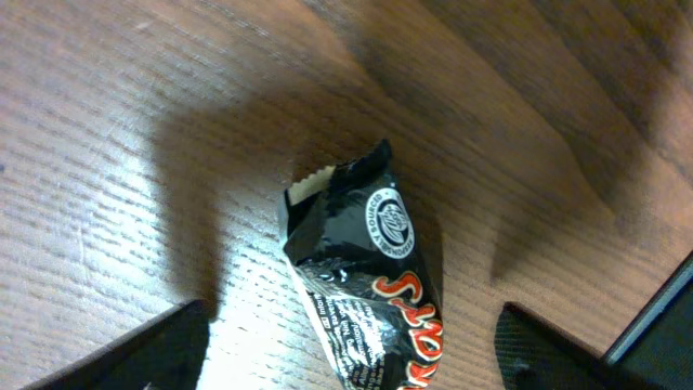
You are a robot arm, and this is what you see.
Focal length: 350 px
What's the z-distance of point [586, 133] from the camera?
Roughly 9.3 centimeters
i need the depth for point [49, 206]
Roughly 8.3 centimeters
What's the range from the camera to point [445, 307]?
Roughly 10.8 centimeters
